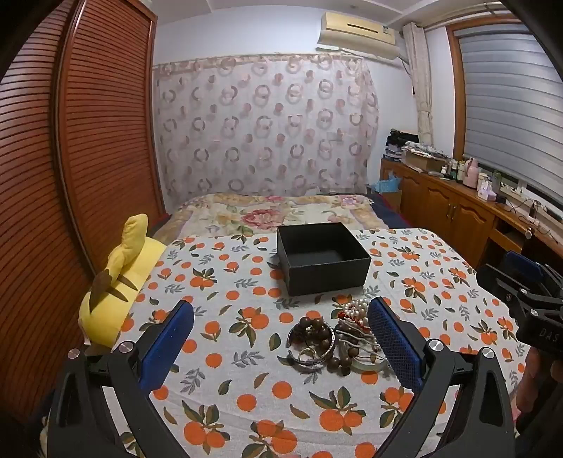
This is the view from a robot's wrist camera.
The range from the camera to the surface at column 271, row 274 is 37 cm.
Straight-line distance, the orange-print cloth seen at column 246, row 352 to the yellow plush toy seen at column 116, row 282: 45 cm.
The estimated depth of the yellow plush toy seen at column 116, row 282 from the camera is 45 cm.
